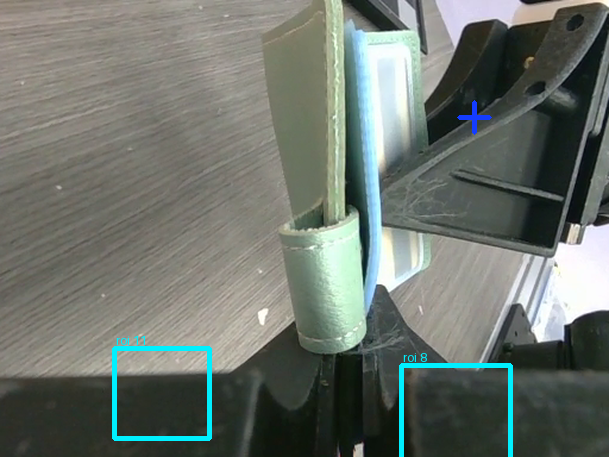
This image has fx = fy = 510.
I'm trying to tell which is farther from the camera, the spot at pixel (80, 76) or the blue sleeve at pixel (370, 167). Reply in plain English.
The spot at pixel (80, 76) is farther.
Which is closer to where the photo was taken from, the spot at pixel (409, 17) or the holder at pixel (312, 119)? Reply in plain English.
The holder at pixel (312, 119) is in front.
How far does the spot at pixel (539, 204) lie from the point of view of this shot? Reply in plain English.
I'd estimate 19.6 cm.
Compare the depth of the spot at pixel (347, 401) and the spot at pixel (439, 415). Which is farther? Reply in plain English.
I'd go with the spot at pixel (347, 401).
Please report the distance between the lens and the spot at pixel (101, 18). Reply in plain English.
That's 28.4 cm.
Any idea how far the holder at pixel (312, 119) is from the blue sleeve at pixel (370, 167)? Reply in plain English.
Around 1.5 cm, point to point.
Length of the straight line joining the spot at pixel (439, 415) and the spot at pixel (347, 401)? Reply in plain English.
Around 6.0 cm.
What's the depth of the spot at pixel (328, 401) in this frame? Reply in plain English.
I'd estimate 8.3 cm.
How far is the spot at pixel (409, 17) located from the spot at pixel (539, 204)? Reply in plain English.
Close to 40.5 cm.
